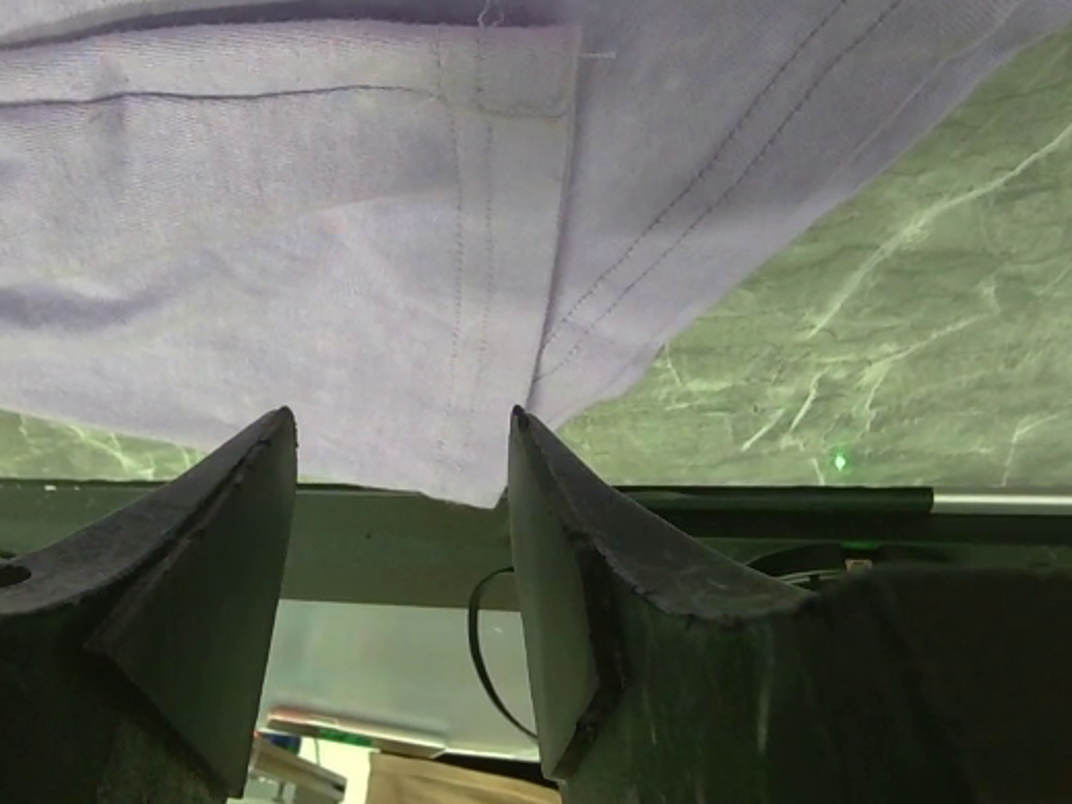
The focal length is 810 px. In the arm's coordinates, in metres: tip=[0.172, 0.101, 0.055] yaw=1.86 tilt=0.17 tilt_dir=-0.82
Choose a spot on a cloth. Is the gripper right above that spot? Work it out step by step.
Cloth: pixel (166, 137)
Going straight down, the gripper lands at: (434, 248)
Gap right in the image: about -0.047 m
Gap up in the image: about 0.034 m
Image right, in the arm's axes = (cos(yaw), sin(yaw)) = (cos(1.86), sin(1.86)) = (-0.285, 0.958)
Image up, in the arm's axes = (-sin(yaw), cos(yaw)) = (-0.958, -0.285)
Move = gap right * image right + gap up * image up = -0.047 * (-0.285, 0.958) + 0.034 * (-0.958, -0.285) = (-0.019, -0.055) m
Target = tip + move = (0.172, 0.101) + (-0.019, -0.055) = (0.153, 0.046) m
Length of the move = sqrt((-0.019)^2 + (-0.055)^2) = 0.058 m
Lined up (within 0.02 m)? 0.058 >= 0.02, so no
